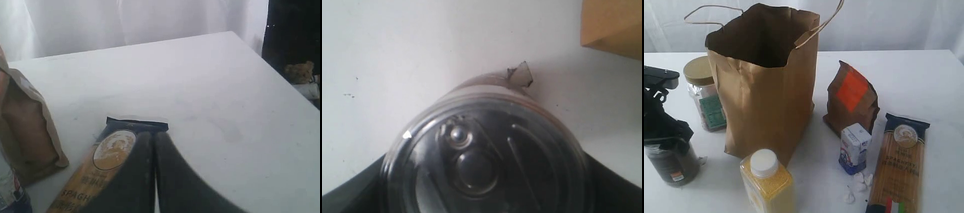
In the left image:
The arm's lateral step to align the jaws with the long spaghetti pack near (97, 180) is 5.9 cm left.
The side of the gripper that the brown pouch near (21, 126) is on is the left.
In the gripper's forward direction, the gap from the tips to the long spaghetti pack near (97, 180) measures 15.2 cm.
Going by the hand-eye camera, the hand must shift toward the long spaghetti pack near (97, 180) down.
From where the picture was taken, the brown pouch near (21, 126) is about 31.4 cm away.
